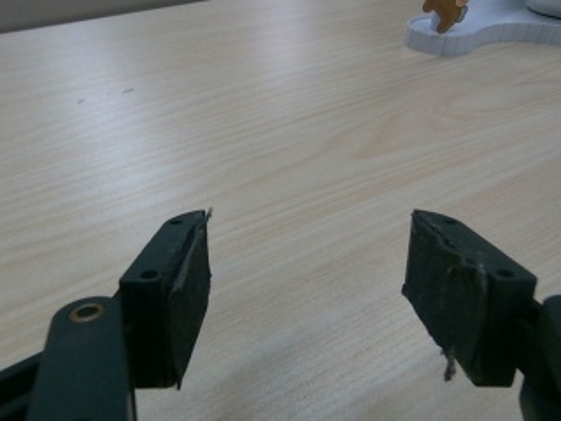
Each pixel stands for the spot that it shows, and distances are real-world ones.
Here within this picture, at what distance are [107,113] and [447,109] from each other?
8.74 inches

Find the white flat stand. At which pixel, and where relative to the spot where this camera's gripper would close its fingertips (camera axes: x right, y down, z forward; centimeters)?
[519,30], offset (19.9, -16.4, 21.6)

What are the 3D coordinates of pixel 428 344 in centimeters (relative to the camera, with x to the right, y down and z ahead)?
(5.0, 4.6, 12.9)

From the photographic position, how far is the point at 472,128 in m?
0.230

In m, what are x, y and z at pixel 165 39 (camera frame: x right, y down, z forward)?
(-0.106, -0.158, 0.349)

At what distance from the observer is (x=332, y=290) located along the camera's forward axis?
0.477 feet

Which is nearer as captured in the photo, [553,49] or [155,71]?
[155,71]

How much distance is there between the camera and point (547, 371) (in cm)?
6.1

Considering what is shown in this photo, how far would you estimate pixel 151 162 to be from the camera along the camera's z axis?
20.7 centimetres

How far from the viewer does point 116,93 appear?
268mm

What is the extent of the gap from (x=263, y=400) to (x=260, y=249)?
2.40 inches

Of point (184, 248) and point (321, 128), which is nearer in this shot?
point (184, 248)

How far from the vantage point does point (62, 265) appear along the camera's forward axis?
0.505 ft

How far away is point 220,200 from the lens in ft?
0.601

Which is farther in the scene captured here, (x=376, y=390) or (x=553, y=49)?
(x=553, y=49)

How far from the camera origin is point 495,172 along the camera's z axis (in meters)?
0.198

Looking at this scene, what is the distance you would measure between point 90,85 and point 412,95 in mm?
232

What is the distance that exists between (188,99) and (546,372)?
0.813 feet
